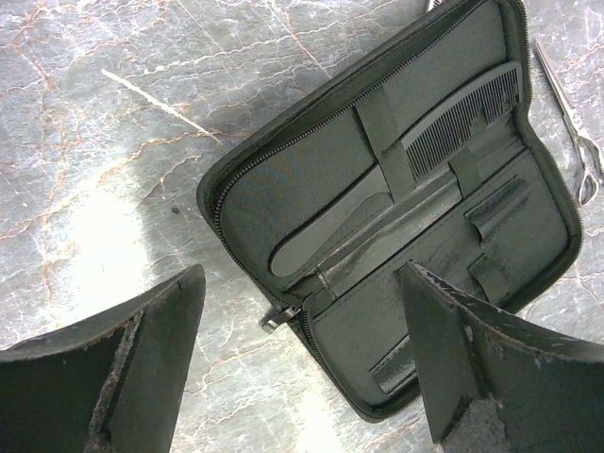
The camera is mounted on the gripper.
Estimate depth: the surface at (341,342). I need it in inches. Around 9.6 inches.
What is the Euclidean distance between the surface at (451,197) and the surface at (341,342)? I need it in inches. Around 4.9 inches.
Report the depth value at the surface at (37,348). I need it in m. Around 0.071 meters.
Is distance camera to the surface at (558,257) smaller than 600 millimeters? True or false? True.
